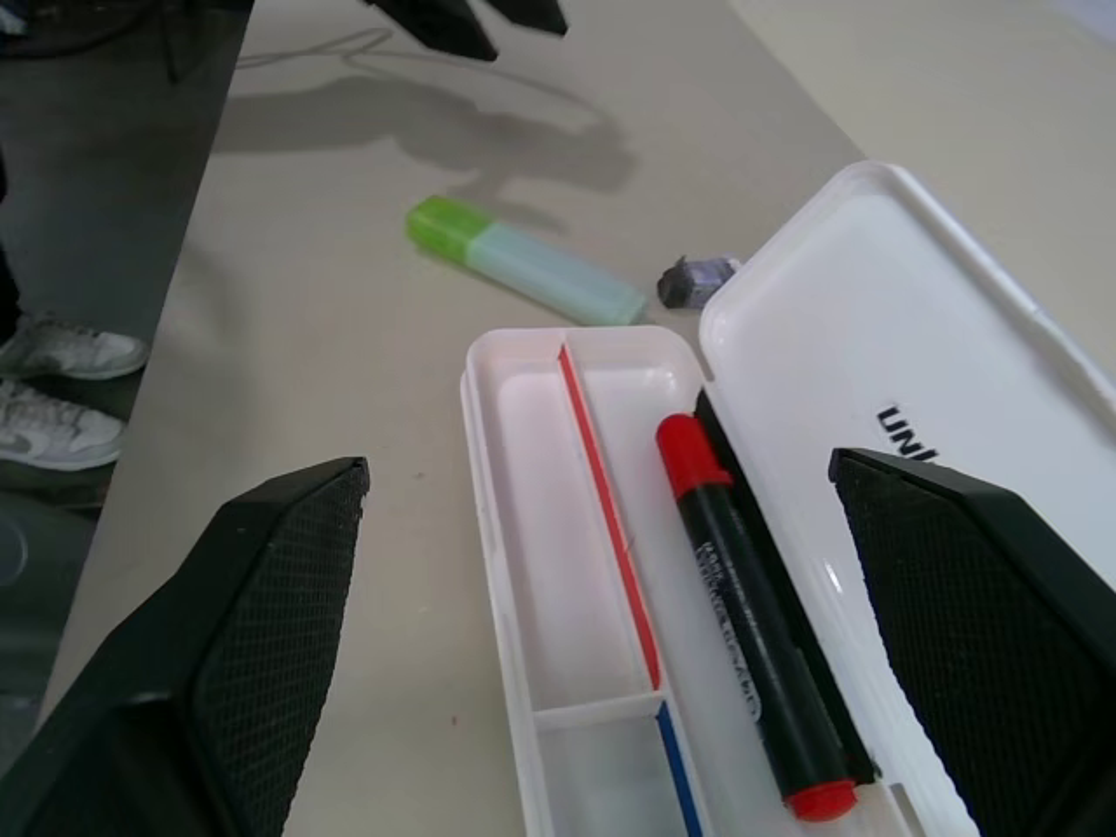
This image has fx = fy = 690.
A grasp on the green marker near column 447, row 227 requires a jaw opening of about 2.5cm.
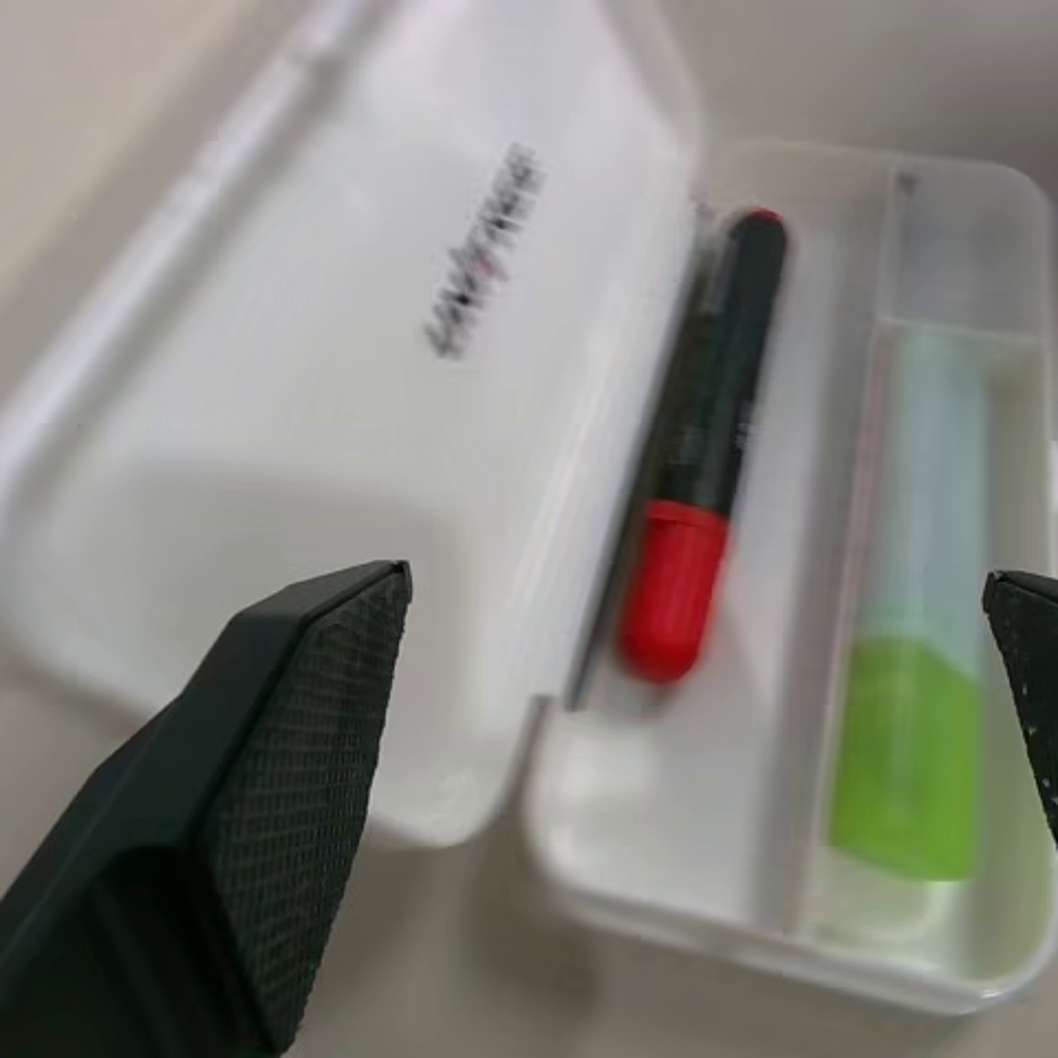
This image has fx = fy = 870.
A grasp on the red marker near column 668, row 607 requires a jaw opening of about 1.7cm.
